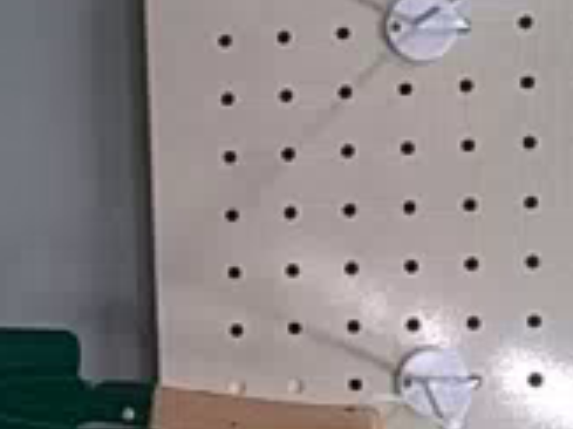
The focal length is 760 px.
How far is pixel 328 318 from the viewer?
0.387m

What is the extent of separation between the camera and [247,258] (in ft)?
1.261

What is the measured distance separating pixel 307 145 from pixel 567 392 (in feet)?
0.573

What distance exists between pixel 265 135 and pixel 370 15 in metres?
0.077

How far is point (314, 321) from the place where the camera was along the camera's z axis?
1.269 ft

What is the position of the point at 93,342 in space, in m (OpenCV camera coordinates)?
(-0.106, 0.071, 0.407)

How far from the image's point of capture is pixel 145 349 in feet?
1.342

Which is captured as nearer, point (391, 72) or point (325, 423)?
point (325, 423)

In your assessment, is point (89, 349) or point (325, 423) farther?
point (89, 349)

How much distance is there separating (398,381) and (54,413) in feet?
0.565

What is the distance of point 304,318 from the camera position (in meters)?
0.386

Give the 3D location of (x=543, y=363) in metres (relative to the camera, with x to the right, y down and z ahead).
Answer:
(0.123, 0.074, 0.395)

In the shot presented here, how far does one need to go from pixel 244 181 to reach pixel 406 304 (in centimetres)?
10.0

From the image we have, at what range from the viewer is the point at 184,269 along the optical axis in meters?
0.382

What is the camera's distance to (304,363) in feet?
1.267

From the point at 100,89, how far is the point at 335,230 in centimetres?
14.8

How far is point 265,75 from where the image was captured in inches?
15.17

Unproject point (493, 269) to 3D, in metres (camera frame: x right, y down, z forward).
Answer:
(0.099, 0.027, 0.393)

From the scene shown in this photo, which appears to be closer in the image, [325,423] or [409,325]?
[325,423]

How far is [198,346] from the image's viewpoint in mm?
382
